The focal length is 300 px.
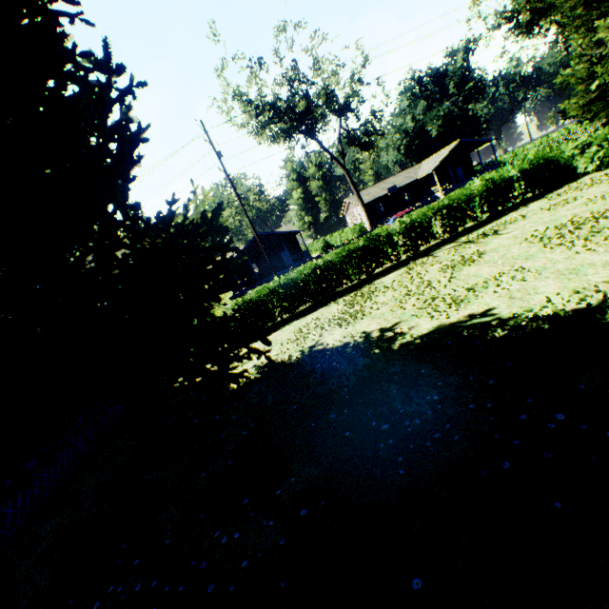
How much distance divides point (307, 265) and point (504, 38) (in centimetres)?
4585

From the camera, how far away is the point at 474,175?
4853cm

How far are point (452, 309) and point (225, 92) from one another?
32.1 meters

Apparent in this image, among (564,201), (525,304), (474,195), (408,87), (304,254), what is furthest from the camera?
(408,87)

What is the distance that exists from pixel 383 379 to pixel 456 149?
50337mm

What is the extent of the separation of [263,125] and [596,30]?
1049 inches

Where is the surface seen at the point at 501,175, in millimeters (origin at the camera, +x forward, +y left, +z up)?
(16297, -10568, 6901)

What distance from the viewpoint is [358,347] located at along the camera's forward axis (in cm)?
817

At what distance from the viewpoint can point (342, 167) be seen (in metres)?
34.1

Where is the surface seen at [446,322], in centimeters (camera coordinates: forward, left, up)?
(734, -343, -42)

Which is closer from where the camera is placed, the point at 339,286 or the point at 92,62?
the point at 92,62

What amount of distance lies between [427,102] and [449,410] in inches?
2894

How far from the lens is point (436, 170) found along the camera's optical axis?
5006cm

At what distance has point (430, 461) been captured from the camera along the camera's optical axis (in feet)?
12.7

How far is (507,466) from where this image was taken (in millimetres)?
3338

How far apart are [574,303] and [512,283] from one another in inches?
82.0

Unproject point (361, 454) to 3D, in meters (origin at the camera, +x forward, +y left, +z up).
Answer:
(4.46, -0.83, -2.19)

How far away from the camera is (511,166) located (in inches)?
658

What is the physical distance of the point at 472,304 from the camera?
298 inches

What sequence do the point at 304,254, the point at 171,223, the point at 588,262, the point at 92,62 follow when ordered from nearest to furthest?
the point at 171,223
the point at 588,262
the point at 92,62
the point at 304,254

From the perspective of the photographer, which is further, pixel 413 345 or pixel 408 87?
pixel 408 87

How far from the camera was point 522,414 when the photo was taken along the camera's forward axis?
3.93m

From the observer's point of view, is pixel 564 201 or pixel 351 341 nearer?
pixel 351 341
